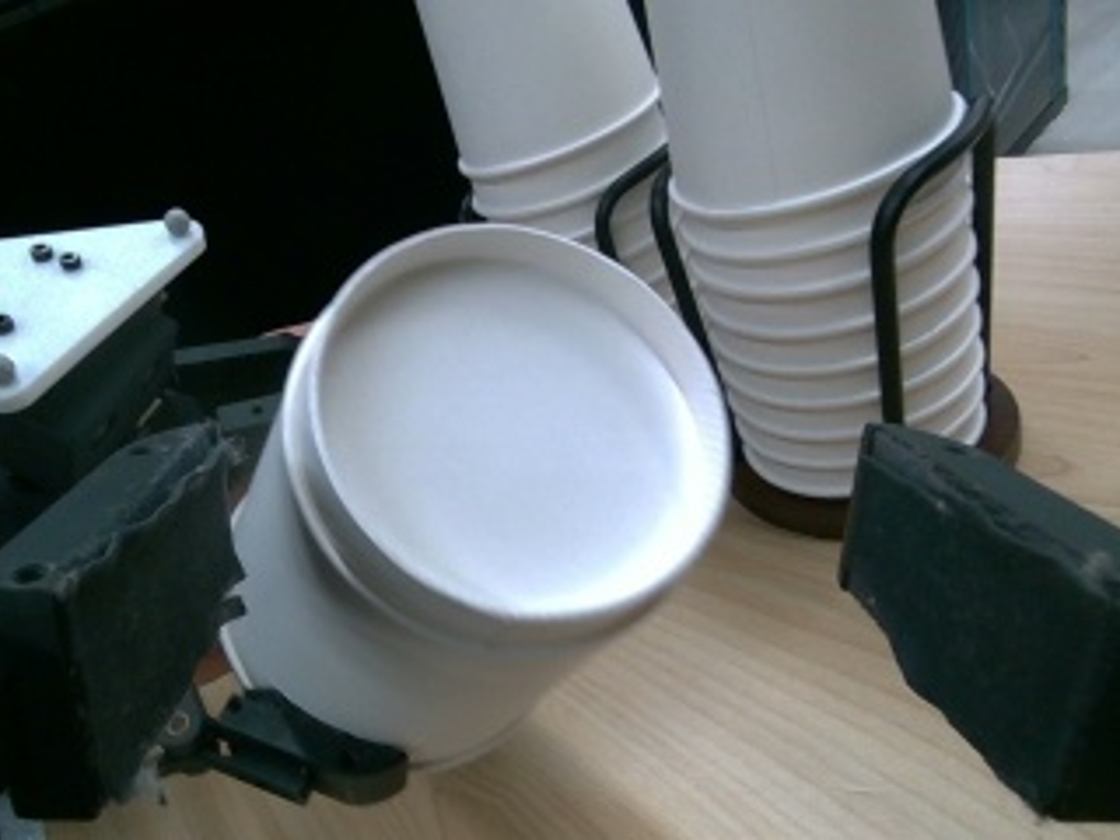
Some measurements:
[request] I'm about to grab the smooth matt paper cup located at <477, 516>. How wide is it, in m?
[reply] about 0.055 m
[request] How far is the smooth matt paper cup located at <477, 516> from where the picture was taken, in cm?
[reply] about 10.4 cm
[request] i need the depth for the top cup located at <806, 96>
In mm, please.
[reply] about 200 mm
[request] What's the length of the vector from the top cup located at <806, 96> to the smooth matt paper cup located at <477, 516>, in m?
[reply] about 0.164 m
